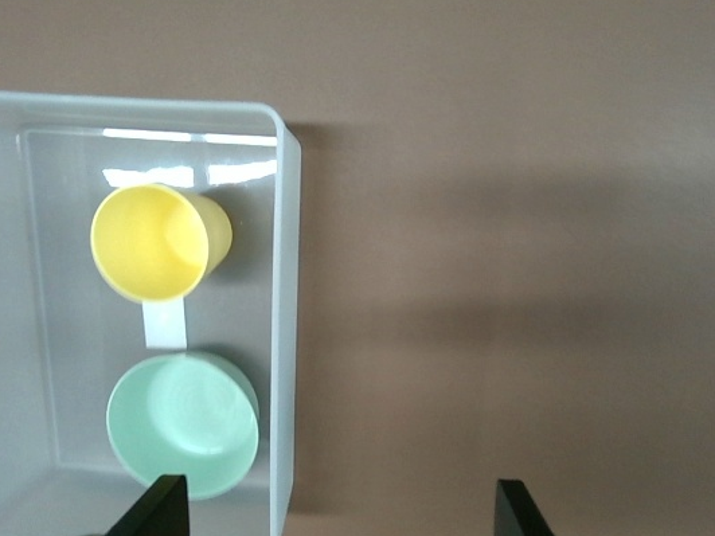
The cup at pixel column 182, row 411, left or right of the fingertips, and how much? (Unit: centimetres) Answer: 15.7 centimetres left
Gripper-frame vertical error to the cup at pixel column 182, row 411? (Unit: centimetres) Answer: 4.9 centimetres down
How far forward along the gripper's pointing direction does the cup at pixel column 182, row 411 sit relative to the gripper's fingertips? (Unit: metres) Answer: 0.279 metres
